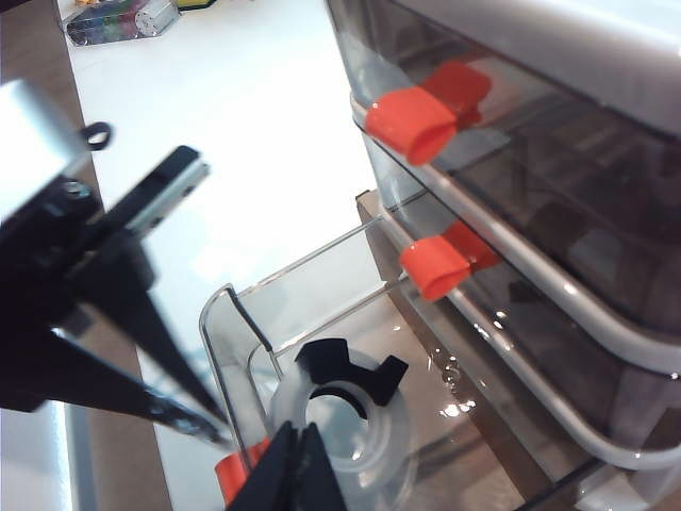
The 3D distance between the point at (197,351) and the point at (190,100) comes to 0.385 meters.
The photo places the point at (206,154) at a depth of 0.527 meters.
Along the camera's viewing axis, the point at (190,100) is 0.618 meters out.
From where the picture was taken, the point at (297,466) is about 0.090 meters away.
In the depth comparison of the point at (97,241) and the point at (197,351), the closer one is the point at (97,241).
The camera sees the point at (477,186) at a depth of 0.108 meters.
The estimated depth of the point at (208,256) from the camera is 0.421 meters.
